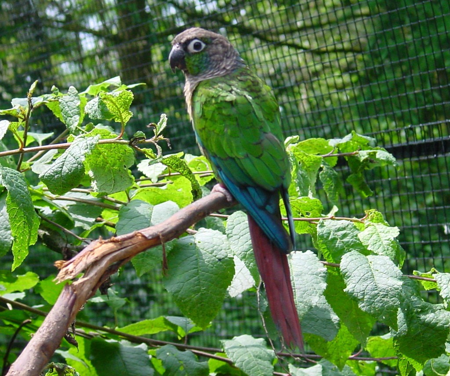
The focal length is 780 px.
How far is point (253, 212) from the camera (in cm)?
54.2
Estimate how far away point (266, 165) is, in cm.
58.0
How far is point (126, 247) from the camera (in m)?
0.437
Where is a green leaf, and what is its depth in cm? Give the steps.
Pixel: (200, 274)
Edge pixels: (195, 323), (204, 229)
Apparent span = sqrt((204 - 195)^2 + (323 - 229)^2) = 94 px
Actual span: about 6.0 cm
Distance = focal length * actual span / apparent span = 780 * 6.0 / 94 = 49.8 cm
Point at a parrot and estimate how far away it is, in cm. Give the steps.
Pixel: (243, 155)
Edge pixels: (202, 30), (301, 349)
Apparent span = sqrt((301 - 202)^2 + (349 - 30)^2) = 334 px
Actual span: about 25.9 cm
Distance = focal length * actual span / apparent span = 780 * 25.9 / 334 = 60.5 cm
